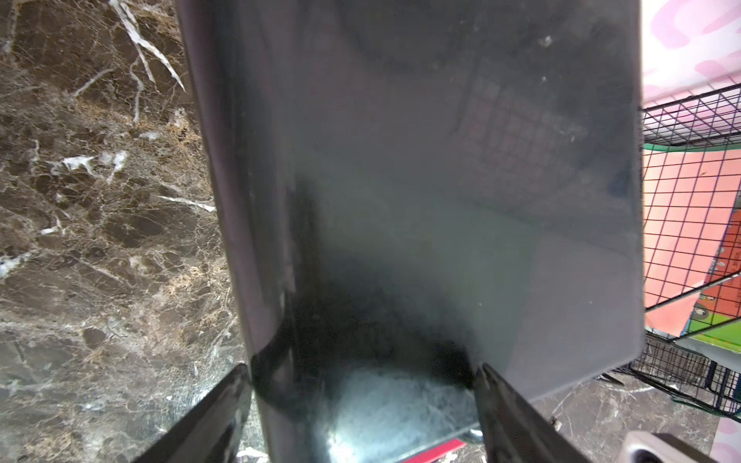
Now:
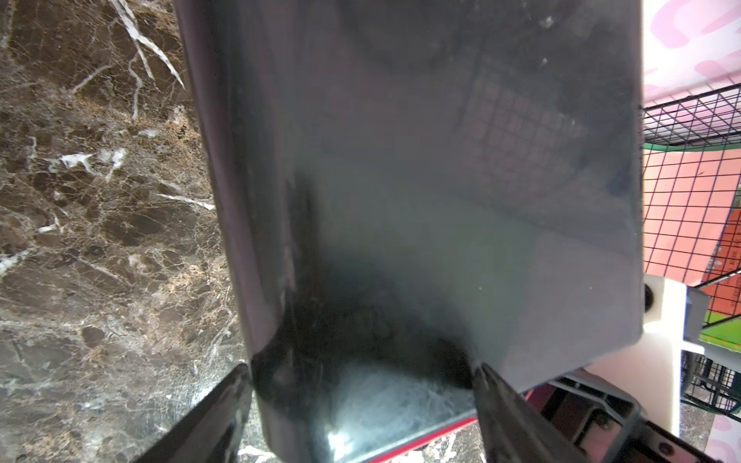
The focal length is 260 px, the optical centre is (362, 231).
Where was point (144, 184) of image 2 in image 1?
[145, 186]
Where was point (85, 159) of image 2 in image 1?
[86, 161]
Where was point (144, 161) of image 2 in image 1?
[145, 163]
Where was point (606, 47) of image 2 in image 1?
[603, 48]
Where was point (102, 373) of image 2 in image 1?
[102, 374]
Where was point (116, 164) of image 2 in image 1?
[117, 167]
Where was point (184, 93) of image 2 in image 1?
[184, 95]
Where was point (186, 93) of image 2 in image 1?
[187, 96]
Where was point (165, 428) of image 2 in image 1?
[165, 430]
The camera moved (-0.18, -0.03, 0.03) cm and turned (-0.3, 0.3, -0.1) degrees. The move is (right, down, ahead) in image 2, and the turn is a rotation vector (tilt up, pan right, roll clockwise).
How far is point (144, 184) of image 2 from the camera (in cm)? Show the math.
Match in image 1: (145, 186)
Lens distortion: small
With the camera's turn undone = (145, 186) rotated by (0.3, -0.3, 0.1) degrees = (143, 184)
Shift in x = 143 − 144 = -1 px, too small to triangulate
Depth by eye ≈ 21.9 cm
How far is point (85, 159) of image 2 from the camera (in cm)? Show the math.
Match in image 1: (86, 161)
Lens distortion: small
With the camera's turn undone = (86, 161) rotated by (0.3, -0.3, 0.1) degrees = (83, 159)
Shift in x = 83 − 85 = -2 px, too small to triangulate
Depth by eye ≈ 20.7 cm
